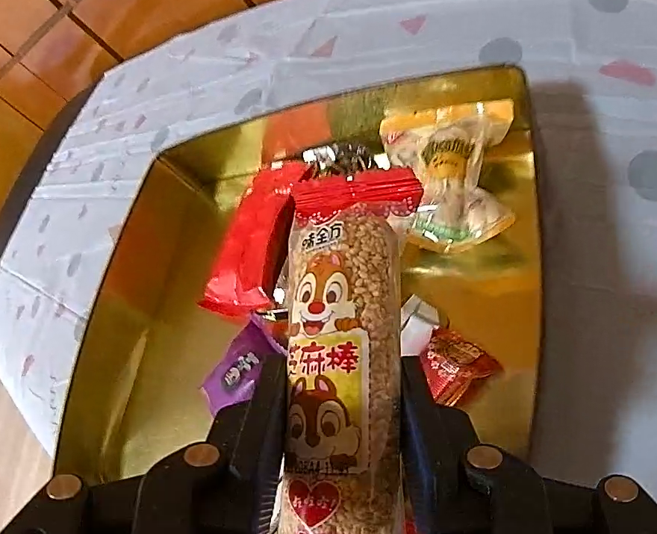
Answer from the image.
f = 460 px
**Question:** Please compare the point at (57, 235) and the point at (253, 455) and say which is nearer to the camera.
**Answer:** the point at (253, 455)

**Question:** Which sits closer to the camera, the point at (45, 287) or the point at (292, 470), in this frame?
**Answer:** the point at (292, 470)

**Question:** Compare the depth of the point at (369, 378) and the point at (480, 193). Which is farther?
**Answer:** the point at (480, 193)

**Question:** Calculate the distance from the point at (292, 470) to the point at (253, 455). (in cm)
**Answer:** about 2.4 cm

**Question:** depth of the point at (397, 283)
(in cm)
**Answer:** about 11.9 cm

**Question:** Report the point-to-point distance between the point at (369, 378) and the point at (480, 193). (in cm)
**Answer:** about 12.6 cm

